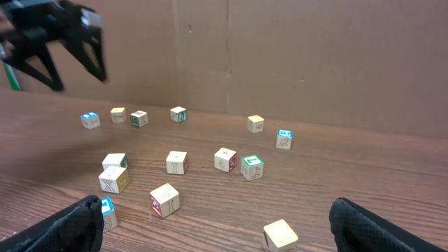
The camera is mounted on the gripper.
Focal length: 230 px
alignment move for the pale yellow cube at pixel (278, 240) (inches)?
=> 2.5 inches to the right and 5.9 inches down.
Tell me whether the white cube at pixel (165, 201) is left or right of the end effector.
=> Left.
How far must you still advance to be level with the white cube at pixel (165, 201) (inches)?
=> 6.4 inches.
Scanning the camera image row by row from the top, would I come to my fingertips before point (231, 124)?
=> No.
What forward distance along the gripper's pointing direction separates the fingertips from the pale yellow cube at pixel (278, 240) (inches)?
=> 4.1 inches.
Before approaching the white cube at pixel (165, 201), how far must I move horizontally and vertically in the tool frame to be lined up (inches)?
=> 3.1 inches to the left and 5.9 inches down.
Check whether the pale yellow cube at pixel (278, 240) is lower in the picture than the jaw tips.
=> Yes.
